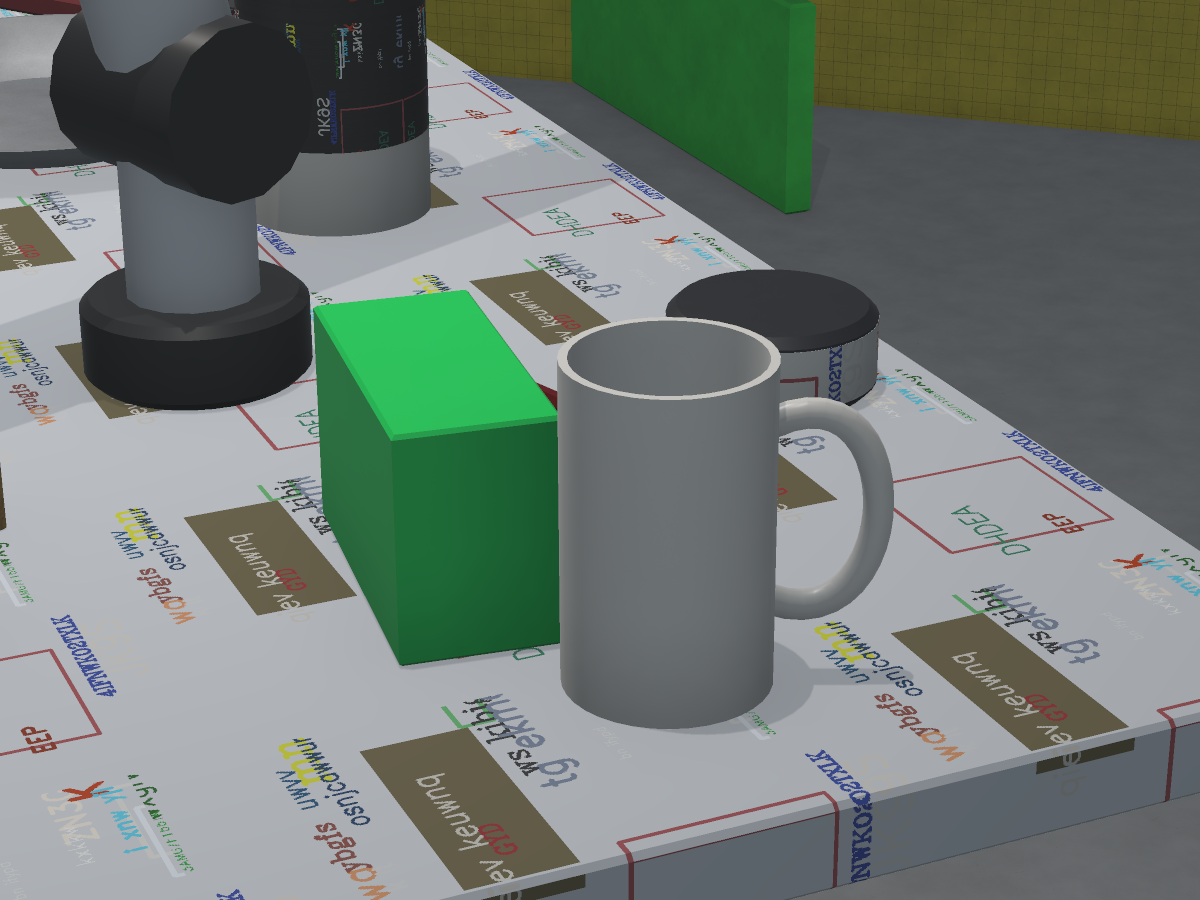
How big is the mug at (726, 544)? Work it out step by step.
Physical size: about 12.4 cm
Edge pixels: (724, 323), (728, 719)
Size in the image = sqrt((728 - 724)^2 + (719 - 323)^2) = 396 px
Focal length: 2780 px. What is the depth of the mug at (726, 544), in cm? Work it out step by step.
Distance = focal length * physical size / size in the image = 2780 * 12.4 / 396 = 87.1 cm
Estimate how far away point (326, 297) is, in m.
1.214
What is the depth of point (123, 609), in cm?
93.9
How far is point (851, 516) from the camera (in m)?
1.005
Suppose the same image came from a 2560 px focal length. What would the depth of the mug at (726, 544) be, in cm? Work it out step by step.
Distance = focal length * physical size / size in the image = 2560 * 12.4 / 396 = 80.2 cm
